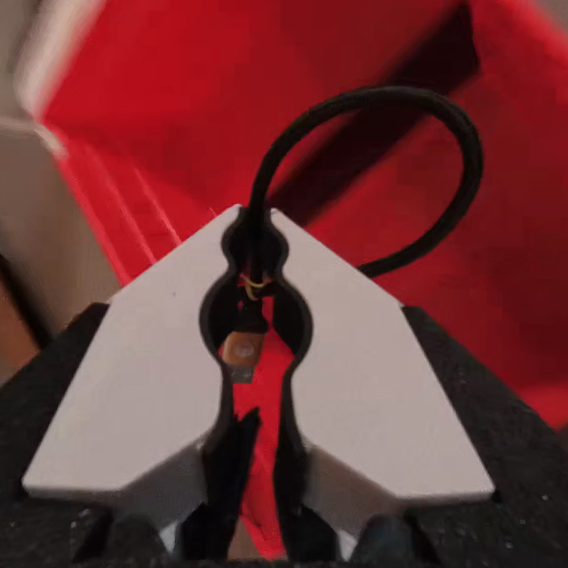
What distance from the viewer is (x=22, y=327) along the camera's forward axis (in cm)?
46.4

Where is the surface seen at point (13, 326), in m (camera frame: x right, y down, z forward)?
(-0.263, 0.039, 0.460)

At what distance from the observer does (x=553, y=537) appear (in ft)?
0.206

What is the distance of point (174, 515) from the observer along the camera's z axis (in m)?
0.072

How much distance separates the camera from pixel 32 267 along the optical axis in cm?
48.7

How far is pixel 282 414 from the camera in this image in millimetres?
77

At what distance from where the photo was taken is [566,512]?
0.066 metres

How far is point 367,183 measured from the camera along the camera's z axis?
0.291m

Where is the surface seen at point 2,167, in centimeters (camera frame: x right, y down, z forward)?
(-30.3, -12.6, 50.0)

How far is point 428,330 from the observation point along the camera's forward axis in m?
0.093

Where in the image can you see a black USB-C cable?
[400, 94]
